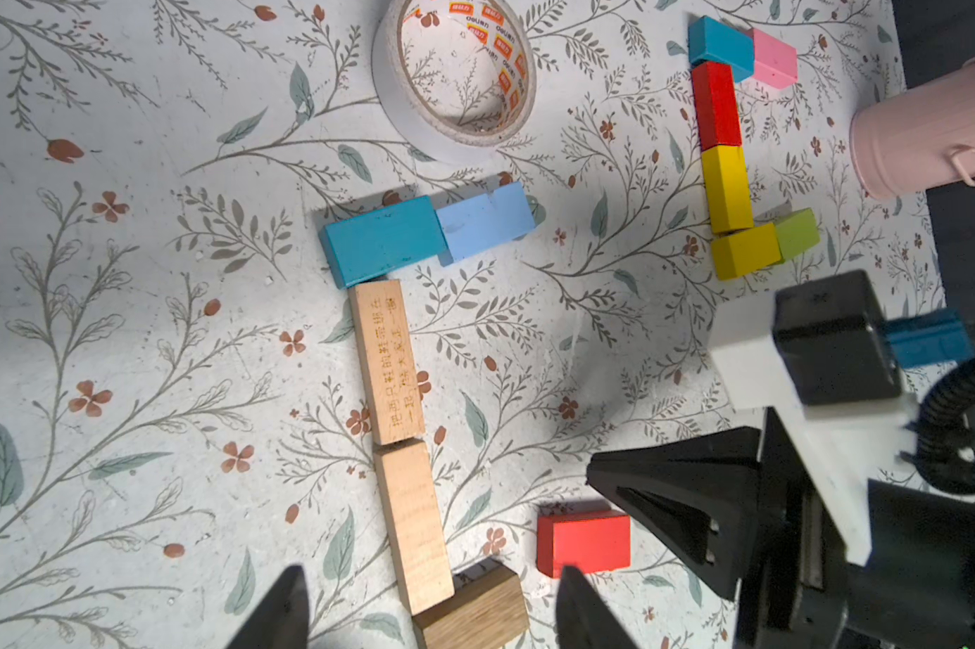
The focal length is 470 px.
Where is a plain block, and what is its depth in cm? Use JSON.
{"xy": [381, 240], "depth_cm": 23.4}
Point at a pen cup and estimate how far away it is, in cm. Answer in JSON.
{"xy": [959, 129], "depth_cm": 39.3}
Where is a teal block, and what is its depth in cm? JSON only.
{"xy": [719, 44], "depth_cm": 36.1}
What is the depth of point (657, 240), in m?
0.338
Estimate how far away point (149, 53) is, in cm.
20.7
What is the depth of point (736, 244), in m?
0.353
